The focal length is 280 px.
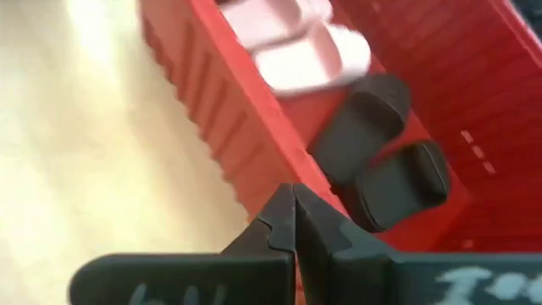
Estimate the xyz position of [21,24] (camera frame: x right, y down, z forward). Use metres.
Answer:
(-0.303, -0.153, 0.328)

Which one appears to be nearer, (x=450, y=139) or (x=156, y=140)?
(x=156, y=140)

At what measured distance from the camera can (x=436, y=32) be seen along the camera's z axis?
1.505 ft

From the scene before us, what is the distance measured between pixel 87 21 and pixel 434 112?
0.58 metres

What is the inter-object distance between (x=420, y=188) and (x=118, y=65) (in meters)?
0.46

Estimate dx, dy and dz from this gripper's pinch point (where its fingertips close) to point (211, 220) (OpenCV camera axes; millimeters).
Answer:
(-86, 68, 230)

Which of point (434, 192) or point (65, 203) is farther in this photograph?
point (434, 192)

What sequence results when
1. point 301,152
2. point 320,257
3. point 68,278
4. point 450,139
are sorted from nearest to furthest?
point 320,257
point 301,152
point 68,278
point 450,139

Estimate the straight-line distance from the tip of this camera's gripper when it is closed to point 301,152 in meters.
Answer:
0.07

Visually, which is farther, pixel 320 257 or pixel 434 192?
pixel 434 192

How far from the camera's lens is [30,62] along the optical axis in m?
0.32

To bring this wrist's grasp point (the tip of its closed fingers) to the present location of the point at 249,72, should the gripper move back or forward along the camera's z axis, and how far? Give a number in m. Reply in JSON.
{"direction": "forward", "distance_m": 0.078}

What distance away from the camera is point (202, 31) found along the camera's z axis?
0.20 metres

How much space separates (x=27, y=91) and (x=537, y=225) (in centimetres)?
64.6

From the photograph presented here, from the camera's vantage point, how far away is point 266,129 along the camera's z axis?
0.18m

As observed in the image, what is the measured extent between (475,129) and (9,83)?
67.1cm

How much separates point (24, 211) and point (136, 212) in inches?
4.01

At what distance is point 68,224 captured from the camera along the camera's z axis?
280 millimetres

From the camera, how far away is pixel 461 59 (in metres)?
0.45

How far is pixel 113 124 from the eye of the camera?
1.089 feet

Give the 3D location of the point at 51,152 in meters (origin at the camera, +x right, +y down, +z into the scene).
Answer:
(-0.242, 0.001, 0.296)

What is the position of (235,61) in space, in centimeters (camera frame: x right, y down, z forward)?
(-2.5, -6.1, 18.7)

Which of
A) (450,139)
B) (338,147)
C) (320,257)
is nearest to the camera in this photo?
(320,257)

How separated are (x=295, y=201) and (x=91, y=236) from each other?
0.950 ft

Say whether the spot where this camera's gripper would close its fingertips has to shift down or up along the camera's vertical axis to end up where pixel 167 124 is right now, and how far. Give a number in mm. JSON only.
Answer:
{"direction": "up", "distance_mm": 53}

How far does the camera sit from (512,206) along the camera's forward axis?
0.42 meters

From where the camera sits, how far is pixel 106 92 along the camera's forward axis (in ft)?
1.12
